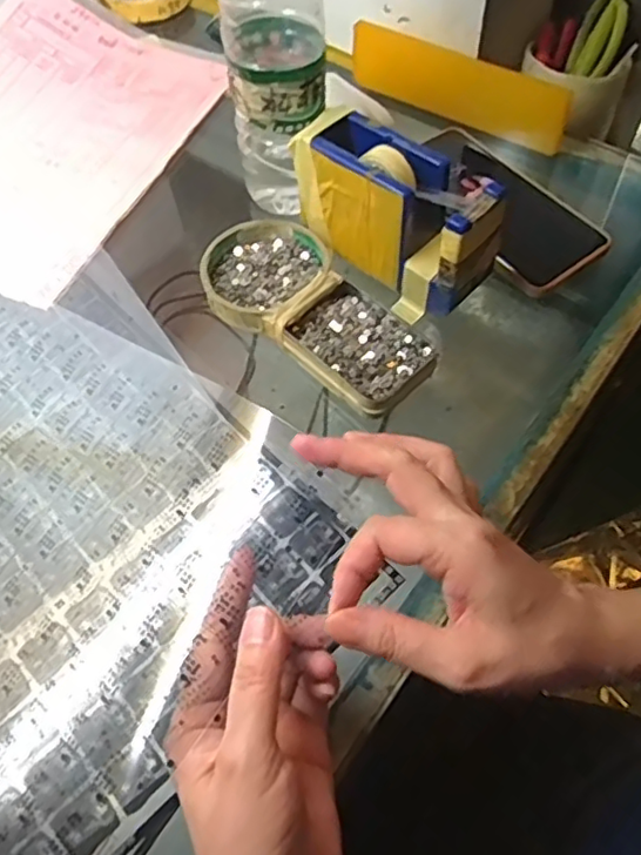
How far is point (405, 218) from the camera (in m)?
0.406
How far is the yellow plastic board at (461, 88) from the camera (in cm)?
53.6
